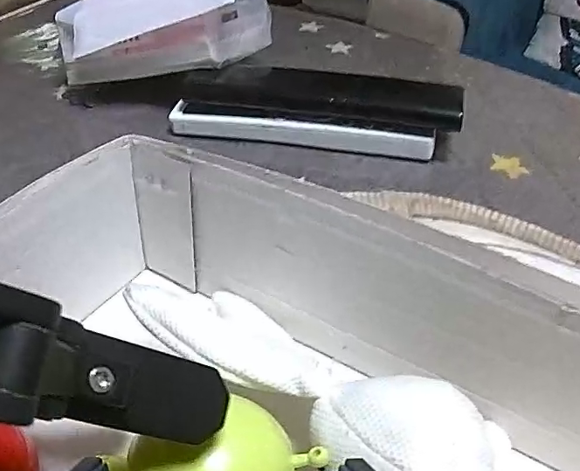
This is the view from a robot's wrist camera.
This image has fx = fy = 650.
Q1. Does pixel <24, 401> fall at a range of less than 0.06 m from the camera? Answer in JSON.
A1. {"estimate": false}

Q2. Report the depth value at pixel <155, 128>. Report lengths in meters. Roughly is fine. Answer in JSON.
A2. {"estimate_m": 0.40}

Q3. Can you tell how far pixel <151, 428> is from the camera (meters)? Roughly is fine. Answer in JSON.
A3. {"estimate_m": 0.13}

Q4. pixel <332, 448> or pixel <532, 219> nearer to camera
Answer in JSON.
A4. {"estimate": "pixel <332, 448>"}

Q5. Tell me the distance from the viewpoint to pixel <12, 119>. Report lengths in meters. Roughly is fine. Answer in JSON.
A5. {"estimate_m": 0.42}

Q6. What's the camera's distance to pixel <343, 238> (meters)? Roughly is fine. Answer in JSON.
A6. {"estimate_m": 0.22}

